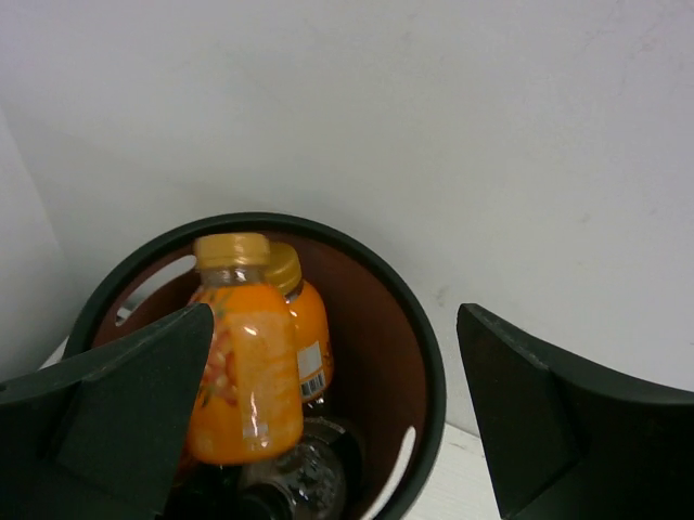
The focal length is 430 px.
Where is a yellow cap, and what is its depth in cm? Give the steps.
Pixel: (228, 249)
Edges: (194, 252), (268, 247)
Apparent size = sqrt((268 - 194)^2 + (252 - 247)^2) = 74 px
Physical size: about 3.9 cm
Depth = focal length * physical size / apparent size = 430 * 3.9 / 74 = 22.7 cm
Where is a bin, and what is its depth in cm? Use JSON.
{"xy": [388, 385], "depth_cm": 28.0}
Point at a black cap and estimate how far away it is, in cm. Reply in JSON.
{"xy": [261, 501], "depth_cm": 21.7}
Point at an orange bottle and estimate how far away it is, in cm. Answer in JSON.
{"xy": [315, 354], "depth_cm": 28.7}
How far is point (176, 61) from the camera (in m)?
0.26
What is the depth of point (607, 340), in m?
0.32
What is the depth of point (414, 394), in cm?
25.4
